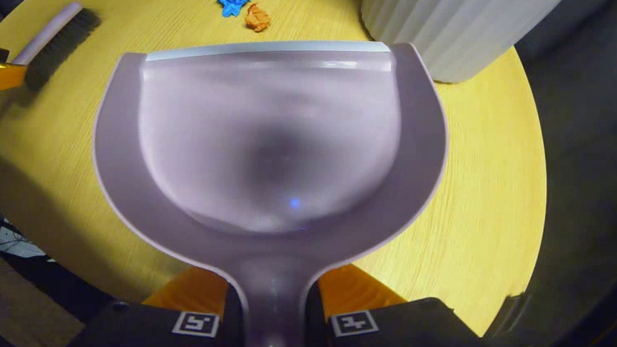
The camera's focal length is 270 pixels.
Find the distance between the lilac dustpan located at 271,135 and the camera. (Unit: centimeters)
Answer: roughly 15.8cm
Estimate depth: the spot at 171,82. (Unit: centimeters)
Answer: roughly 14.9cm
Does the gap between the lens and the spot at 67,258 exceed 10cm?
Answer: yep
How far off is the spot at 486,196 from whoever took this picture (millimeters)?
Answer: roughly 242mm
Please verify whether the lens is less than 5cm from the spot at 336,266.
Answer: nope
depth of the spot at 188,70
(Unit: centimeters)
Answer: roughly 14.8cm
